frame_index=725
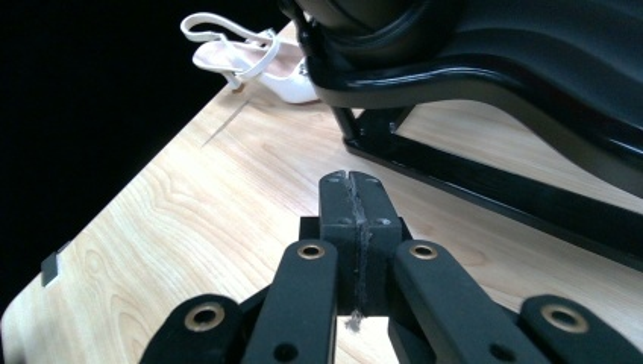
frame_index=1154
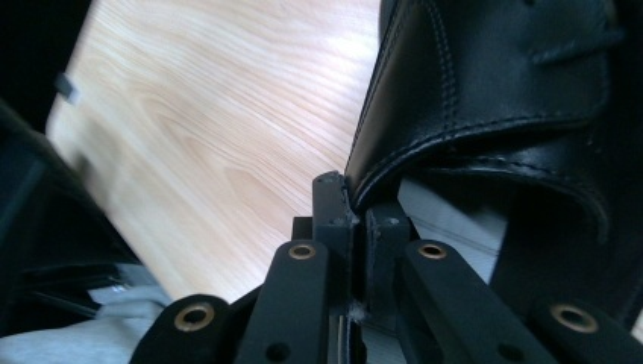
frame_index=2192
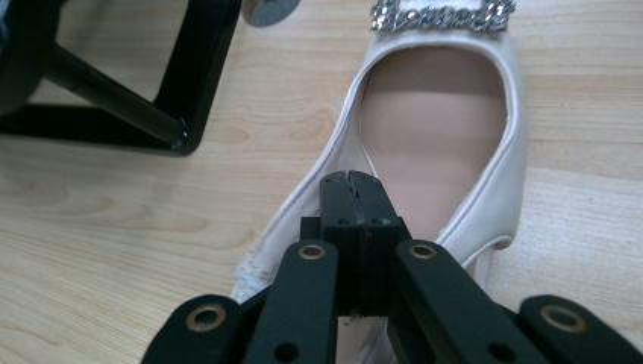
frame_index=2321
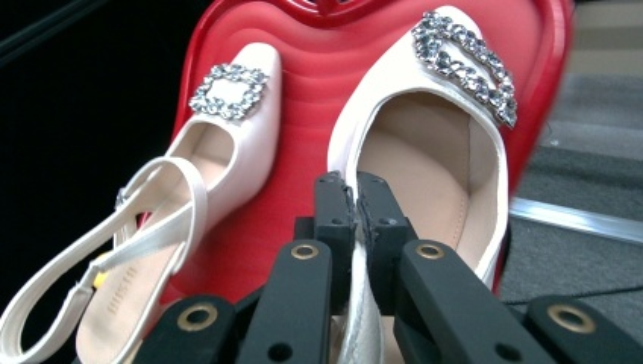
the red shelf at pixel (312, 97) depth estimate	0.240 m
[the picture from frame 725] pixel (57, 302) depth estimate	0.371 m
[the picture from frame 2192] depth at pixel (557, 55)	0.159 m
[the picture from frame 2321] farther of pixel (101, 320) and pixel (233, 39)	Pixel (233, 39)
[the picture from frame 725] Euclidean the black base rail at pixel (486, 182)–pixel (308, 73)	0.150 m
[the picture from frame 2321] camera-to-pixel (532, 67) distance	0.176 m
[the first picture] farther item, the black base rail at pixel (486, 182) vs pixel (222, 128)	Pixel (222, 128)
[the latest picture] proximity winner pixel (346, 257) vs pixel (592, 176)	Pixel (346, 257)
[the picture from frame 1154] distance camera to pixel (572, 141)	0.075 m
